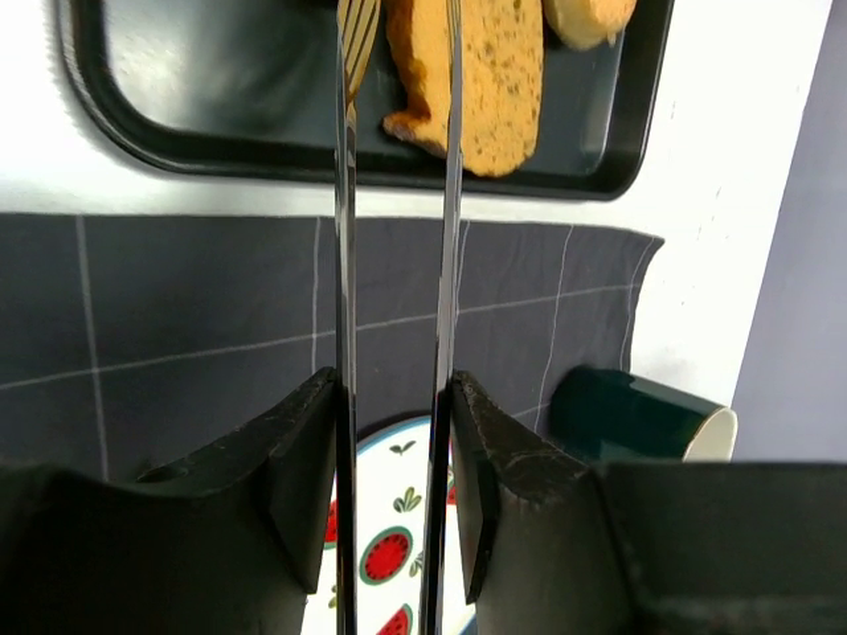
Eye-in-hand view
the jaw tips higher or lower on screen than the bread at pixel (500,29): Lower
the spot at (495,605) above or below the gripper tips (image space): Below
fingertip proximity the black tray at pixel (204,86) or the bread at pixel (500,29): The black tray
